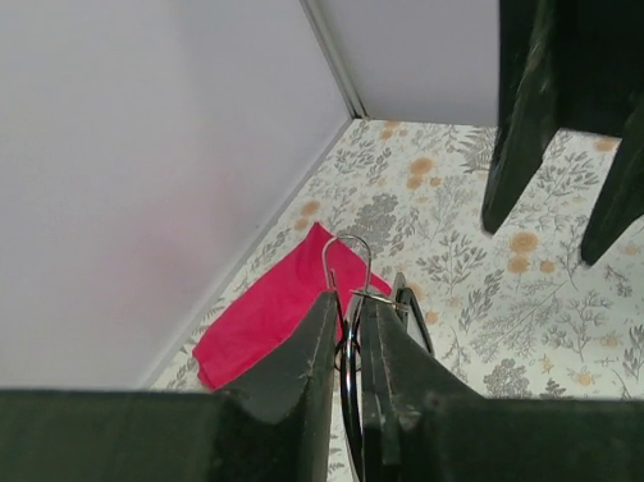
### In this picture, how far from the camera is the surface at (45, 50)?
647 mm.

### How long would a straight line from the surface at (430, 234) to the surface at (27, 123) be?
575 mm.

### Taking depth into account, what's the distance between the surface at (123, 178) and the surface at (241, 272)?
263 mm.

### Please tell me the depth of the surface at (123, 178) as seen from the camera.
756 mm.

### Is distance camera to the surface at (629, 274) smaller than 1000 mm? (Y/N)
Y.

